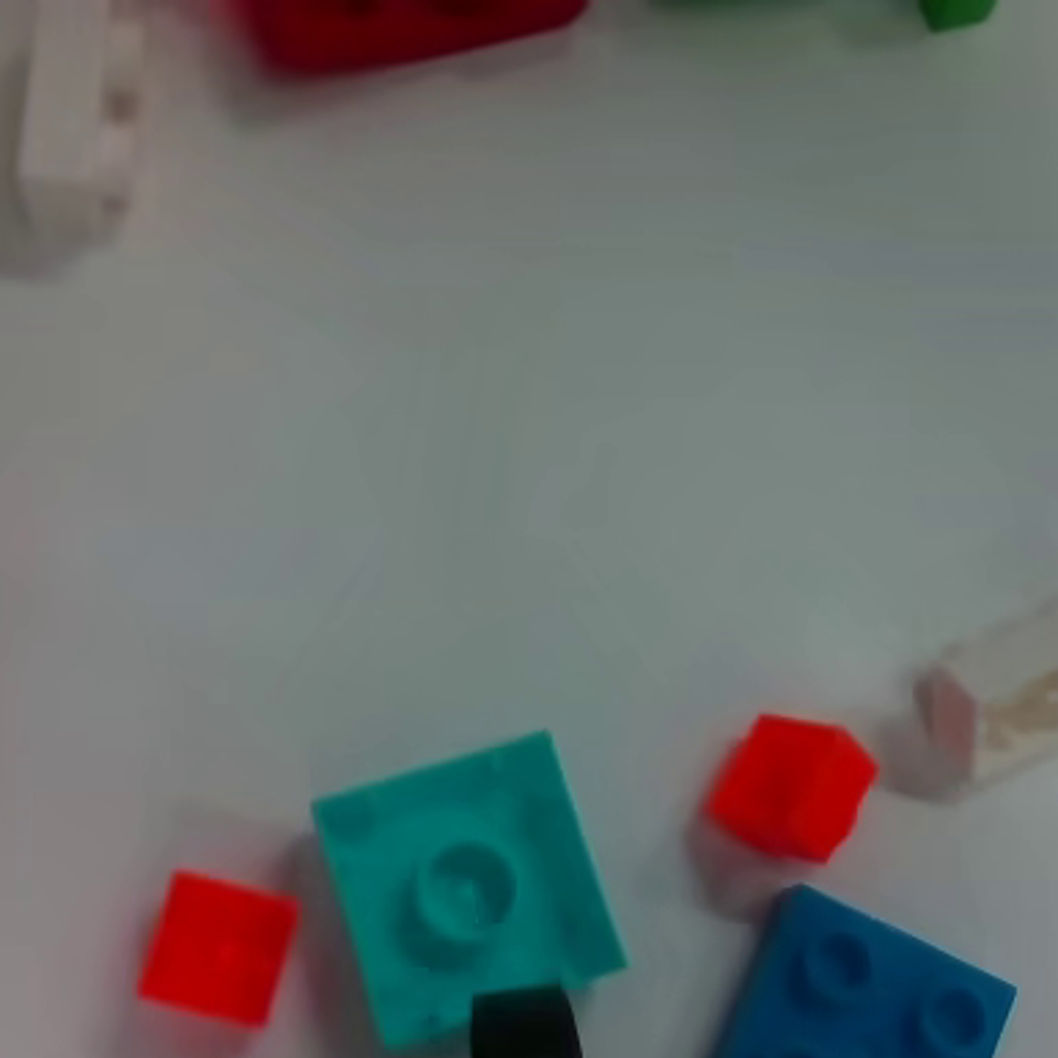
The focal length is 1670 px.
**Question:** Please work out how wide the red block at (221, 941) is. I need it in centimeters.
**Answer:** 1.5 cm

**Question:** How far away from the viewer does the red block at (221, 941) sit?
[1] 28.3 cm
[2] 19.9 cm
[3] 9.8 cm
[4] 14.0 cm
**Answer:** [2] 19.9 cm

